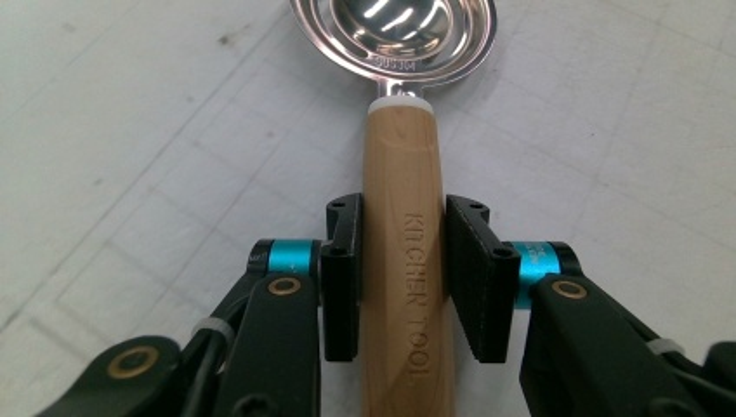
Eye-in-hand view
If you measured from the camera, would the spot at (691, 162) or the strainer spoon near (405, 261) be closer? Answer: Going with the strainer spoon near (405, 261).
Need to know the nearer one: the spot at (486, 178) or the spot at (414, 124). Answer: The spot at (414, 124) is in front.
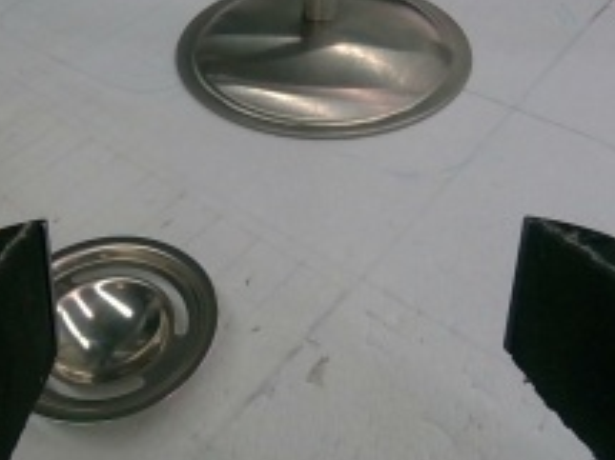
If you measured from the camera, would the spot at (107, 21) or the spot at (258, 315) be closer? Answer: Going with the spot at (258, 315).
Need to know the nearer one: the bowl near (112, 318) or the spot at (487, 264). Answer: The bowl near (112, 318) is in front.
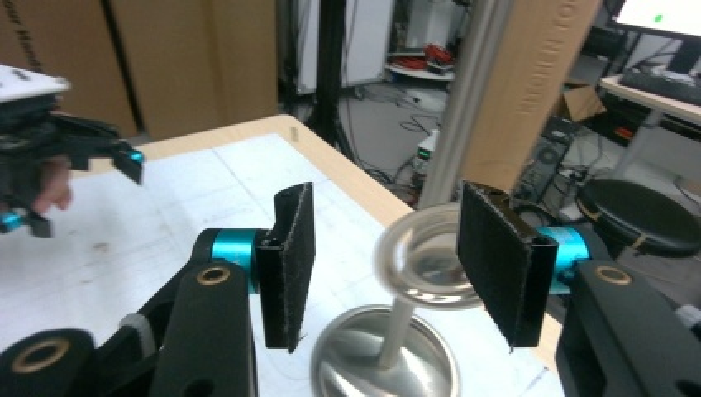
If you measured from the camera, would the spot at (267, 83) or the spot at (338, 80) be closer? Answer: Going with the spot at (338, 80).
Need to know the nearer one: the spot at (670, 154) or the spot at (448, 141). Answer: The spot at (448, 141) is in front.
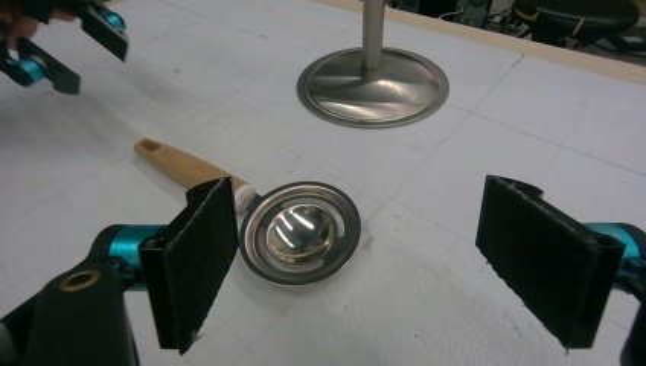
Need to know the nearer one: the spot at (366, 188) or the bowl near (300, 232). Answer: The bowl near (300, 232) is in front.
